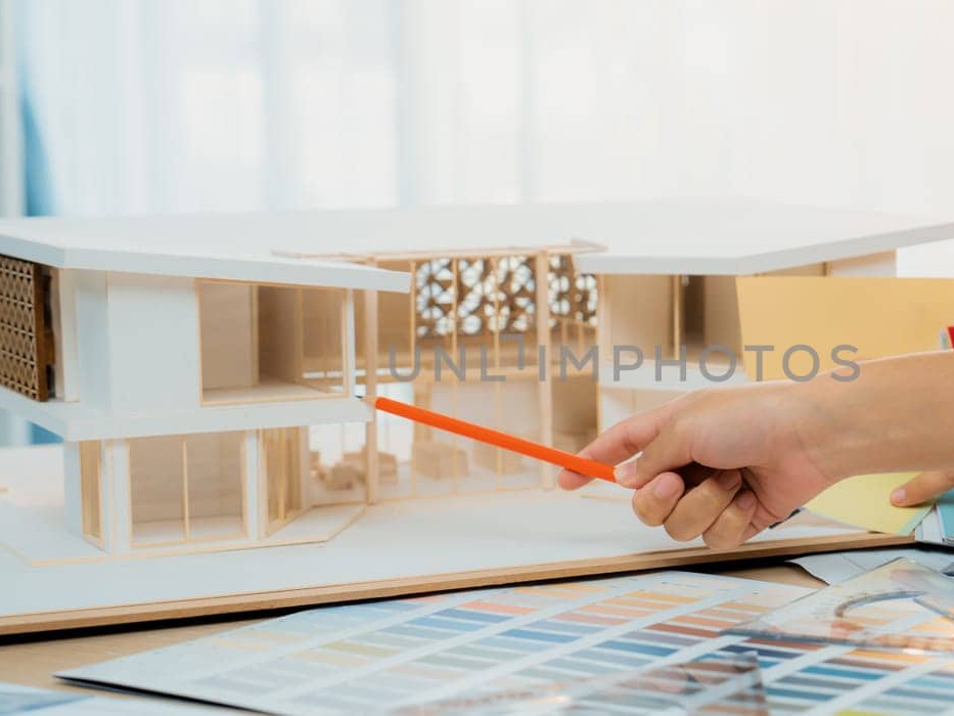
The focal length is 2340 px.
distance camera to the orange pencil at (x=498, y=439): 111 centimeters
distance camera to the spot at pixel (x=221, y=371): 122 centimeters
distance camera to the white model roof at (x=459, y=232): 133 centimeters
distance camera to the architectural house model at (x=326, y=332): 126 centimeters
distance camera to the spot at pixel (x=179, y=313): 114 centimeters
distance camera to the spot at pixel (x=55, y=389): 118 centimeters
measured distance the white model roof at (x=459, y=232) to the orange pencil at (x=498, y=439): 25 centimeters
